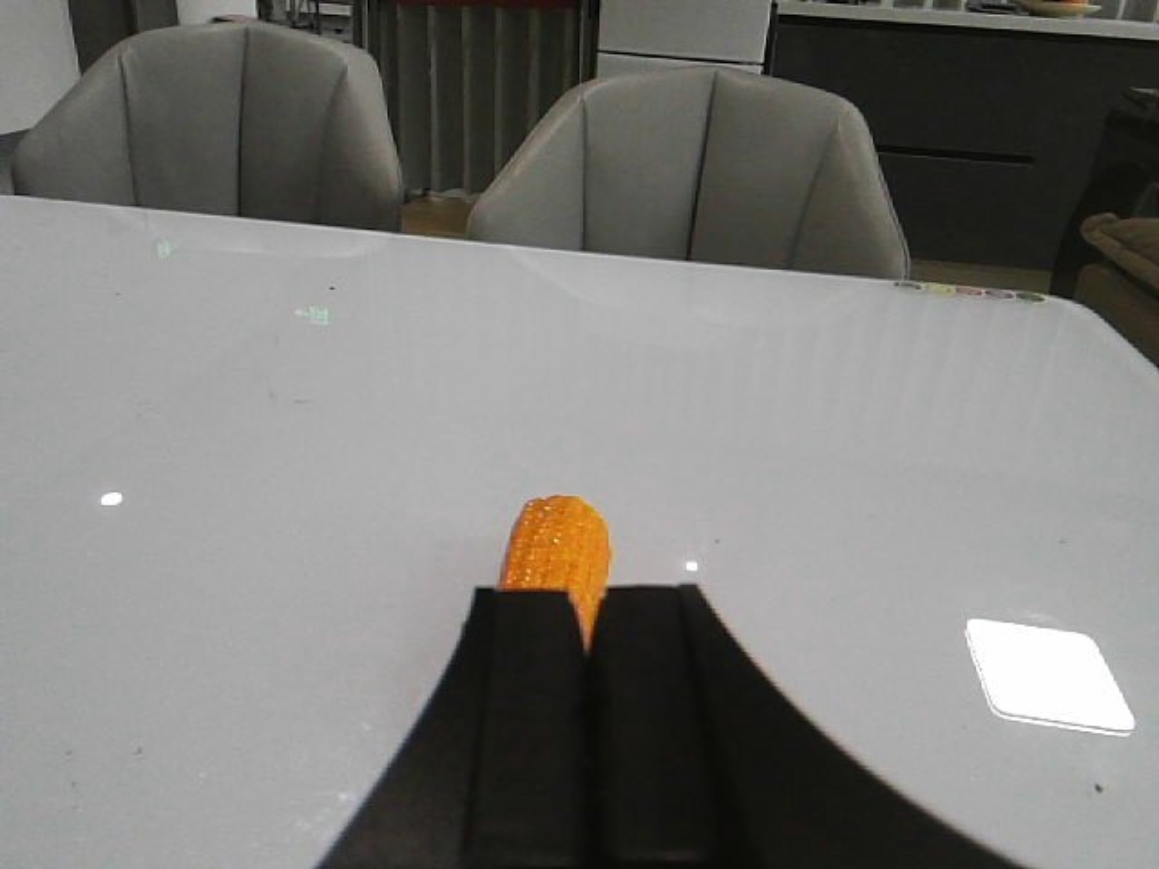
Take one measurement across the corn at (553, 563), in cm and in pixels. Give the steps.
Physical size: about 4.2 cm
Opposite edges: (508, 551), (605, 577)
Apparent size = sqrt((605 - 508)^2 + (577 - 551)^2) = 100 px
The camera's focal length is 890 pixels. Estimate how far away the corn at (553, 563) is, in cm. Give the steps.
Distance = focal length * physical size / apparent size = 890 * 4.2 / 100 = 37.4 cm
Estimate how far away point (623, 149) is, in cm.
103.2
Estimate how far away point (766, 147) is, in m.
1.007
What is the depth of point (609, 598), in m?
0.112
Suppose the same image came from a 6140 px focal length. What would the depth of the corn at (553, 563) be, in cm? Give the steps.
Distance = focal length * physical size / apparent size = 6140 * 4.2 / 100 = 257.9 cm
